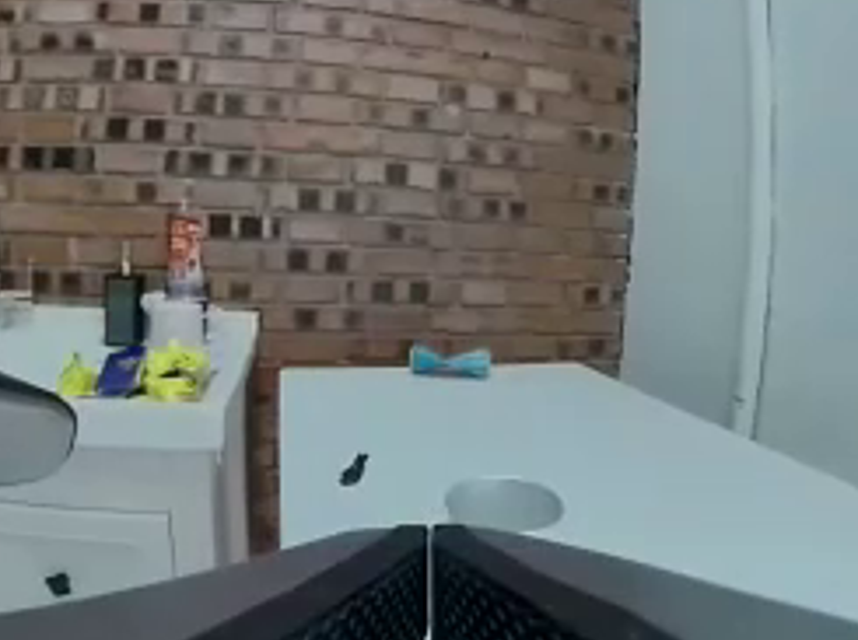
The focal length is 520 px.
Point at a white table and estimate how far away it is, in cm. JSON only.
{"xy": [789, 501], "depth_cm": 45.7}
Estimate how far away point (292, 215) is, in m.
1.03
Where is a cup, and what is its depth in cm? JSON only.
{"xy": [506, 501], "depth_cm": 33.2}
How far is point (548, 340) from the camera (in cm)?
119.4
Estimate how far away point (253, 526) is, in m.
1.07
